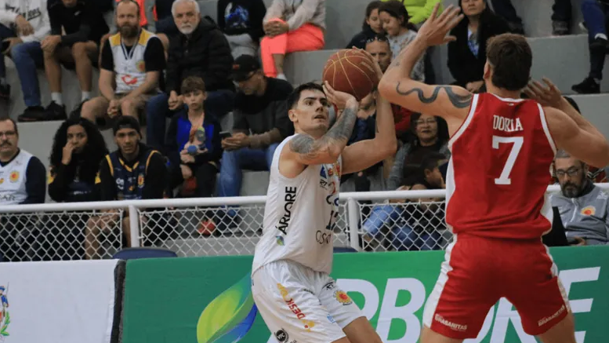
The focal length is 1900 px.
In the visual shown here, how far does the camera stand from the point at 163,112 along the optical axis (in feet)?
67.7

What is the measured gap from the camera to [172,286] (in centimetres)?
1474

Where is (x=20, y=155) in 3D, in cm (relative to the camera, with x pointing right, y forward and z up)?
(-287, 1918, 17)

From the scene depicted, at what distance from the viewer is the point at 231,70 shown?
20.9 metres

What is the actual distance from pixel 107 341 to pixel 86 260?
42.7 inches

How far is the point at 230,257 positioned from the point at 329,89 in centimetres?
313

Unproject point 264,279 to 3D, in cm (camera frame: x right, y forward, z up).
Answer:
(-23, 1109, -63)

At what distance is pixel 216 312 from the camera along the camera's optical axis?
570 inches

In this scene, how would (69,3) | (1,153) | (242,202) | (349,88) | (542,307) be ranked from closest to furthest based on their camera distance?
(542,307) < (349,88) < (242,202) < (1,153) < (69,3)

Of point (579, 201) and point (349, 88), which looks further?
point (579, 201)

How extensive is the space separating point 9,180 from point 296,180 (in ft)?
26.6

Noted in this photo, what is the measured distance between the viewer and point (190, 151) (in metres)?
19.3

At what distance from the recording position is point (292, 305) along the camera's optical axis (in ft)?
35.5

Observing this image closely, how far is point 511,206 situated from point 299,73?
1199cm

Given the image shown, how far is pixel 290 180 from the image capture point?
11.3 meters

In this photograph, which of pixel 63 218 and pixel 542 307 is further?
pixel 63 218

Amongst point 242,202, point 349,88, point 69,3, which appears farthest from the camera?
point 69,3

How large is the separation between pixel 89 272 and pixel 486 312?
556 cm

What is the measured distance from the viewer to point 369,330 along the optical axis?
439 inches

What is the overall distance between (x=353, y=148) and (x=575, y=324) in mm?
2728

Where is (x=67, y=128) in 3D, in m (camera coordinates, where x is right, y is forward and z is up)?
(-2.44, 19.49, 0.44)

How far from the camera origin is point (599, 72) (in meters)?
19.9

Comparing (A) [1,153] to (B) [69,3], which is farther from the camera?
(B) [69,3]
